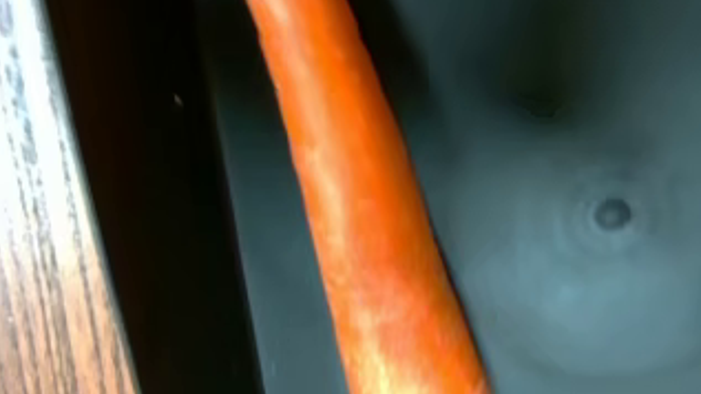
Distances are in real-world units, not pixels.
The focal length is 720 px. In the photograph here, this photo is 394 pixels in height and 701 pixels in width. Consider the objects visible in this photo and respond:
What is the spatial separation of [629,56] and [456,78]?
3.5 cm

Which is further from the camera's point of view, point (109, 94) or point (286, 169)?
point (286, 169)

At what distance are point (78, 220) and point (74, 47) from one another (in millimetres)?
59

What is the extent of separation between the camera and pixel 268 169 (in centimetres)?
15.7

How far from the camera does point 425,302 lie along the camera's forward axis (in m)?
0.14

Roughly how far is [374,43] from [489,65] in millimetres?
23

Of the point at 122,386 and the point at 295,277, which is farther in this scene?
the point at 122,386

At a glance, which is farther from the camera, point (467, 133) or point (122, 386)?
point (122, 386)

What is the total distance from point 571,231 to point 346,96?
58 millimetres

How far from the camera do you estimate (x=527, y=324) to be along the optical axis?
6.38 inches

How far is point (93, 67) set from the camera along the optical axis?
0.415 feet

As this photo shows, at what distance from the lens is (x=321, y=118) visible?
132 millimetres

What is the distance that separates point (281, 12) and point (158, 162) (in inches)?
1.47

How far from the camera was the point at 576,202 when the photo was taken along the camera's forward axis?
14.9 cm

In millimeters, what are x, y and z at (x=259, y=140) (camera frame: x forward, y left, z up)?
(155, 19, 12)

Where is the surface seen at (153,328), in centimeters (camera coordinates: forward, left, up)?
(13.9, 3.6, -2.5)

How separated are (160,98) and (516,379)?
10.2cm

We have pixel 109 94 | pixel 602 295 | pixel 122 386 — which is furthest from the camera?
pixel 122 386

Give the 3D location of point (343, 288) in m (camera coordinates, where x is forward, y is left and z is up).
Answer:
(0.136, 0.001, -0.017)

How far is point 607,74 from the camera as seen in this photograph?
0.14 metres

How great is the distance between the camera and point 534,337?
163 mm

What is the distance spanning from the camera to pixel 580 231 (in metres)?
0.15

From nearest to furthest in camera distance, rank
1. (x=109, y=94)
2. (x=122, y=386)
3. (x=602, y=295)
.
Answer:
(x=109, y=94)
(x=602, y=295)
(x=122, y=386)
